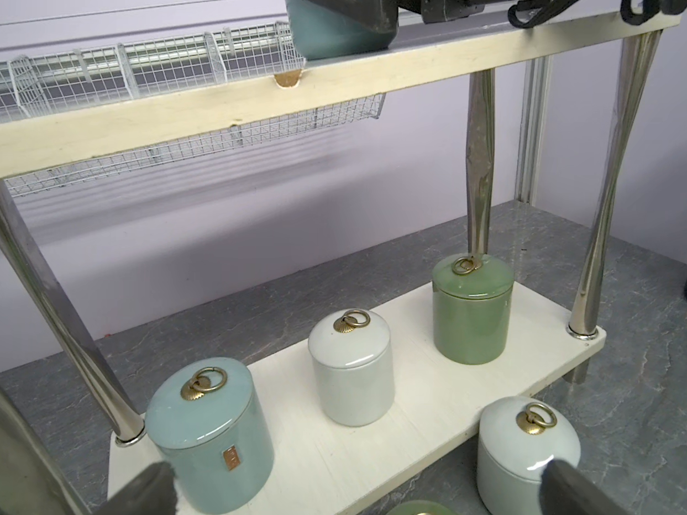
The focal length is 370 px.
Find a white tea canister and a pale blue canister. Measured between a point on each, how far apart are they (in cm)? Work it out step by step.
White tea canister: at (526, 434), depth: about 29.4 cm
Pale blue canister: at (206, 425), depth: about 26.4 cm
Gap across the image: about 24.2 cm
Depth gap = 29.4 - 26.4 = 3.0 cm
Distance = sqrt(gap across the image^2 + depth gap^2) = sqrt(24.2^2 + 3.0^2) = 24.4 cm
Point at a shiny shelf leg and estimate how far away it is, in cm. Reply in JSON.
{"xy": [43, 282], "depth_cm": 28.4}
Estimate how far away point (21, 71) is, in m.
0.47
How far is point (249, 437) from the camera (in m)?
0.29
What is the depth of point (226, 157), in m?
0.64
